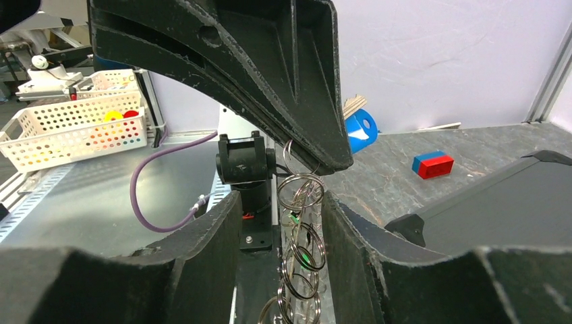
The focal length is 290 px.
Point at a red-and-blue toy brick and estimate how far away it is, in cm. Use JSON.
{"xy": [432, 163], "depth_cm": 55.9}
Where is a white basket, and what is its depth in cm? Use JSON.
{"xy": [66, 136], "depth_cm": 64.3}
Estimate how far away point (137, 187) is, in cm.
59.1
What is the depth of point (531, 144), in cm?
65.6
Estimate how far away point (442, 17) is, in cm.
65.4
